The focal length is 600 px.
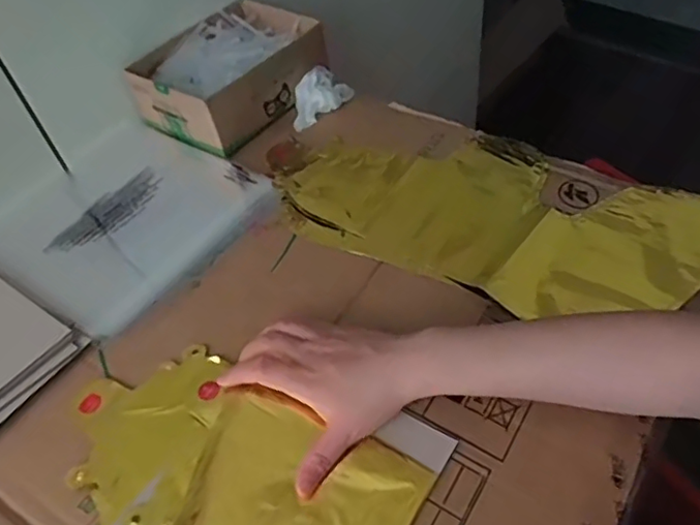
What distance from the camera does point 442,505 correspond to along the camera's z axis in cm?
40.2

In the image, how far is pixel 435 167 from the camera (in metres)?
0.590

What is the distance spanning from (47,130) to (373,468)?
1.553 ft

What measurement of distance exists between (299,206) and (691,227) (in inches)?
14.43

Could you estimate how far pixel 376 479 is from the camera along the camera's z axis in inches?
16.36

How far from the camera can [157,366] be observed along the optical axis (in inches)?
19.37

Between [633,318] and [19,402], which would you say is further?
[19,402]

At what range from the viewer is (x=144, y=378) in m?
0.486

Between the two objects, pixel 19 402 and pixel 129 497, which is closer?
pixel 129 497

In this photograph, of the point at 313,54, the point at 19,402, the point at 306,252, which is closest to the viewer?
the point at 19,402

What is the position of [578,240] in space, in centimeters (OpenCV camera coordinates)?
(20.7, -2.0, 52.9)

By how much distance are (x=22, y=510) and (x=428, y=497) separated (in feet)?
0.887

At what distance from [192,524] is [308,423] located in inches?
3.71

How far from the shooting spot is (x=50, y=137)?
25.16 inches

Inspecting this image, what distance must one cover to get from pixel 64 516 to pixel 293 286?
0.230 metres

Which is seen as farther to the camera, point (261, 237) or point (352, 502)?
point (261, 237)

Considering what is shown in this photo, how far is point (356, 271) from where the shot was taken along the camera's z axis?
534 mm

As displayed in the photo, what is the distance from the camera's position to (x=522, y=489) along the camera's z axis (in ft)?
1.327

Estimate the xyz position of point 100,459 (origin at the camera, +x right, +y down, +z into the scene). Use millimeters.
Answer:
(-171, 136, 445)

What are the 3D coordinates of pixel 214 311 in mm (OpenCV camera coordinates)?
(-114, 41, 530)

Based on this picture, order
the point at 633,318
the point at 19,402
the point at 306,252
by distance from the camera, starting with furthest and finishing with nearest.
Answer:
1. the point at 306,252
2. the point at 19,402
3. the point at 633,318

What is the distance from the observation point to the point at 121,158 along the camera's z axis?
67.7cm
